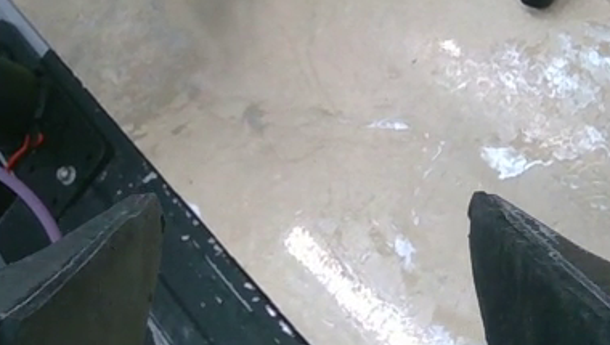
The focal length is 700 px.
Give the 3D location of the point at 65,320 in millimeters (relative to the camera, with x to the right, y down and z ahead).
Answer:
(-33, 20, 98)

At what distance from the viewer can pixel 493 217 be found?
13.1 cm

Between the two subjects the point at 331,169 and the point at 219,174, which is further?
the point at 219,174

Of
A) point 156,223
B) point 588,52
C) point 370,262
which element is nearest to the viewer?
point 156,223

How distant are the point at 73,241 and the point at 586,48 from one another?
29.8 cm

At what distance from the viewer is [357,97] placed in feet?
1.32

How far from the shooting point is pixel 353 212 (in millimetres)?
386

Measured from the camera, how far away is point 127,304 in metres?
0.13

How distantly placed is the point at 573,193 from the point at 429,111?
88 millimetres

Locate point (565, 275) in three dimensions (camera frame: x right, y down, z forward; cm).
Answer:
(3.6, 1.4, 9.7)

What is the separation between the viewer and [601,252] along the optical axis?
12.44 inches

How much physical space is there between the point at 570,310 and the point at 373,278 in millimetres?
282

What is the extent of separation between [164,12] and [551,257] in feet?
1.45

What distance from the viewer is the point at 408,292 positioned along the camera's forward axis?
0.36 meters

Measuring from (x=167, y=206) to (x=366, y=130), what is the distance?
0.468 feet

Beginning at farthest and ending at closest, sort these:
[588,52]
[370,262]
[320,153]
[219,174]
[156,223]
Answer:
[219,174], [320,153], [370,262], [588,52], [156,223]

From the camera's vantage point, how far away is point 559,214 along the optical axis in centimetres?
33.0

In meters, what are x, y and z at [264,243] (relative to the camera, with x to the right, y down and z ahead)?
(-0.024, 0.040, 0.410)

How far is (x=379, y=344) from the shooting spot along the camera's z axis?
360 mm

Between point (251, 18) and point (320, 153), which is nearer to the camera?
point (320, 153)

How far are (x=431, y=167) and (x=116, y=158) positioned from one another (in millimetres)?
228

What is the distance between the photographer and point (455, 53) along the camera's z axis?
37.8 centimetres

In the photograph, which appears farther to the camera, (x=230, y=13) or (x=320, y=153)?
(x=230, y=13)
